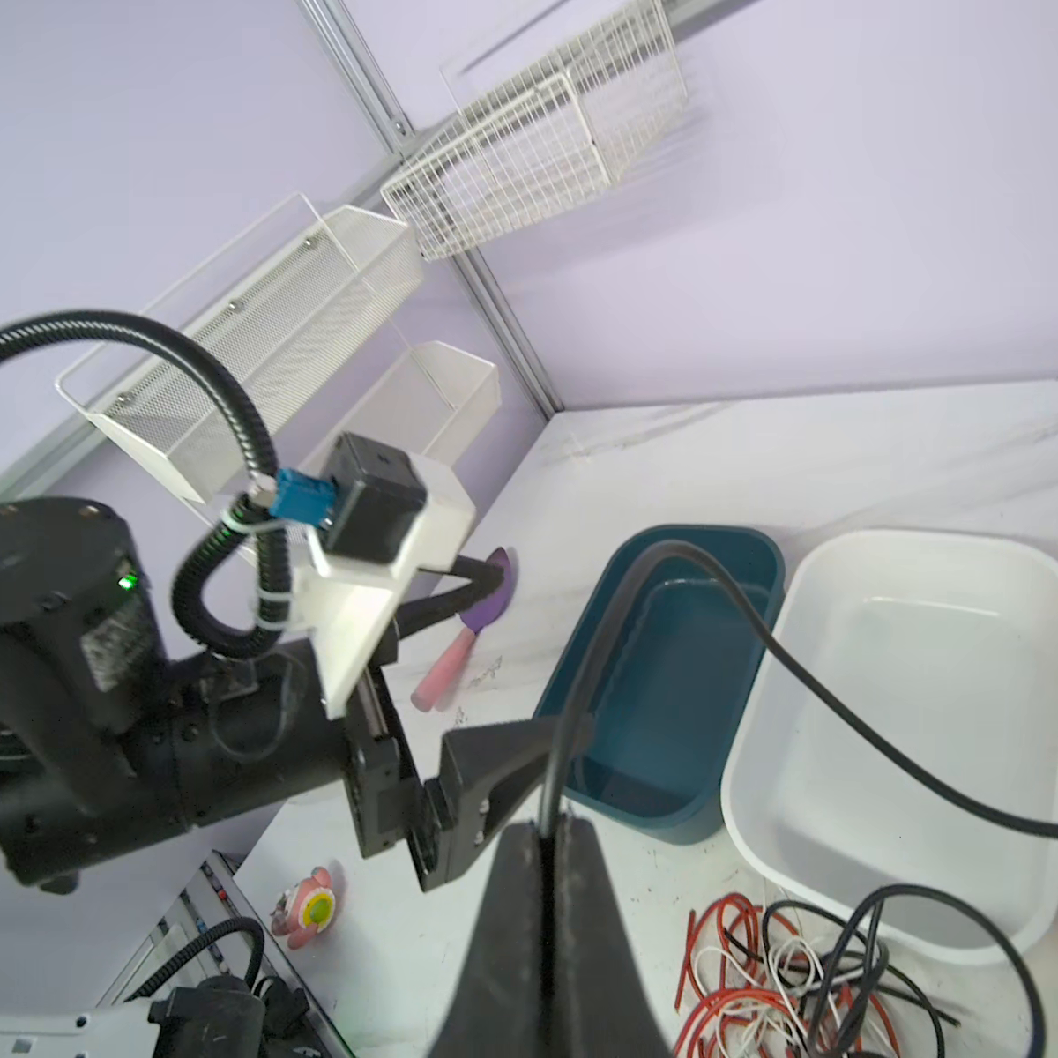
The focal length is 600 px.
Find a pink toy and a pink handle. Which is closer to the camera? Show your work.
Pink toy: pixel (301, 916), depth ≈ 51.2 cm
Pink handle: pixel (449, 666), depth ≈ 64.8 cm
Comparison: 51.2 < 64.8
Answer: pink toy
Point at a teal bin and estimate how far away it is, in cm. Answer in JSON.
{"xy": [672, 696], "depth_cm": 50.7}
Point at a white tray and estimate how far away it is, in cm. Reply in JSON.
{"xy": [931, 622], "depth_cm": 43.7}
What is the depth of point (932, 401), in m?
0.579
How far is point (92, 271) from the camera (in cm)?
55.2
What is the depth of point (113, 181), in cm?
56.0
